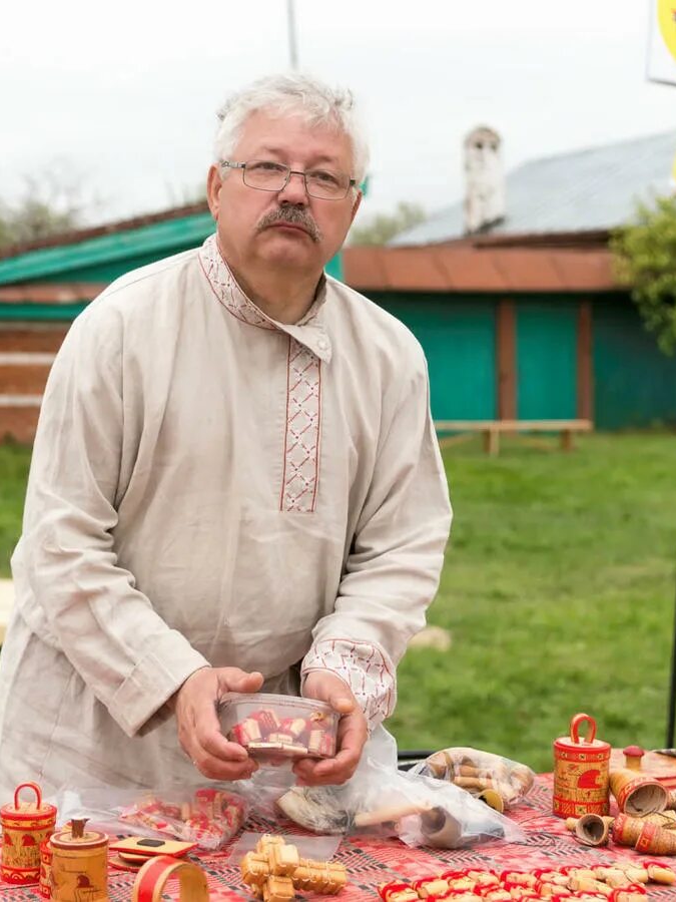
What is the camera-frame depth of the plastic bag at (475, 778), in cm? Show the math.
Edges: (433, 752), (525, 795)
True size across the line of sight ~ 19.4 cm
Apparent size = sqrt((525 - 433)**2 + (795 - 752)**2) = 102 px
Focal length ~ 1580 px
Depth = focal length * true size / apparent size = 1580 * 19.4 / 102 = 300.5 cm
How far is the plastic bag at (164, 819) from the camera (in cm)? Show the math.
Edges: (59, 816), (249, 816)
True size across the line of sight ~ 31.5 cm
Apparent size = 249 - 59 = 190 px
Depth = focal length * true size / apparent size = 1580 * 31.5 / 190 = 261.9 cm
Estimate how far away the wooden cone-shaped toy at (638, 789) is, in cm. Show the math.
Edges: (610, 792), (667, 792)
True size across the line of sight ~ 10.6 cm
Apparent size = 667 - 610 = 57 px
Depth = focal length * true size / apparent size = 1580 * 10.6 / 57 = 293.8 cm
